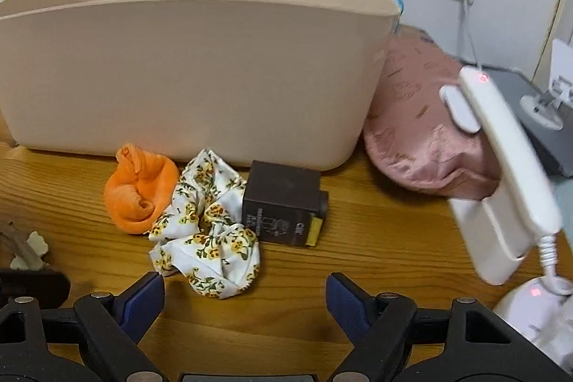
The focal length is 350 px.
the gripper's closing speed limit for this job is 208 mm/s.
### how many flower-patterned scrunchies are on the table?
just one

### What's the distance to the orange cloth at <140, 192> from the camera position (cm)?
19.7 centimeters

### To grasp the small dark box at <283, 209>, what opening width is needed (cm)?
4.4 centimeters

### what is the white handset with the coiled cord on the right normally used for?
making phone calls

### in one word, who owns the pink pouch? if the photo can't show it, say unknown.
unknown

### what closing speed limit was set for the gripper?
the gripper's closing speed limit is 208 mm/s.

